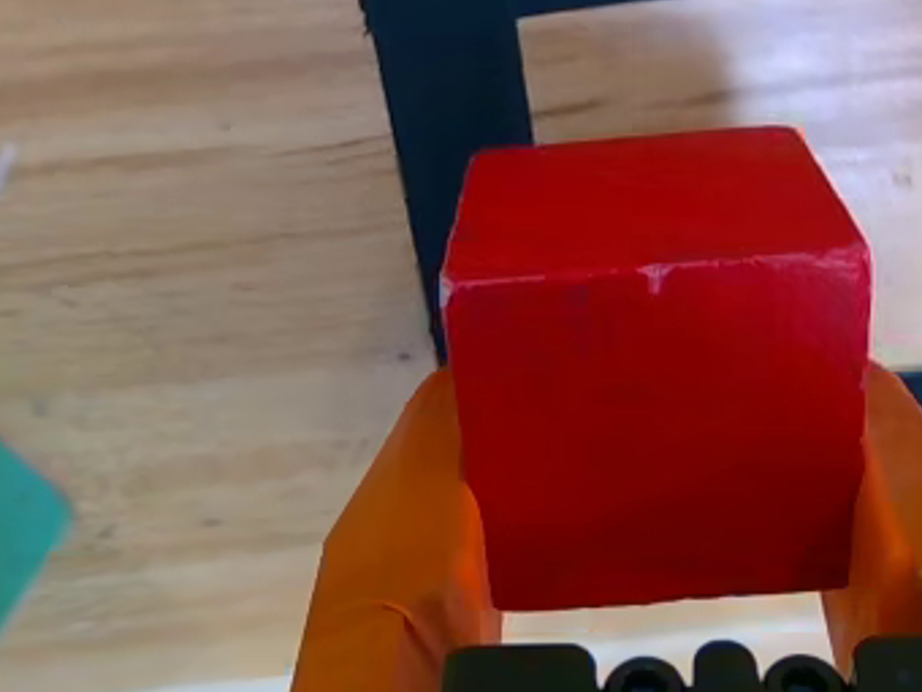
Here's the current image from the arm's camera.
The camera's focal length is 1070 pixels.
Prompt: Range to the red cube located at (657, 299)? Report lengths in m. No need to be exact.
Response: Approximately 0.10 m.

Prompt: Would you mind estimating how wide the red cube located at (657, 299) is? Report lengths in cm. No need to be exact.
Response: Approximately 4 cm.

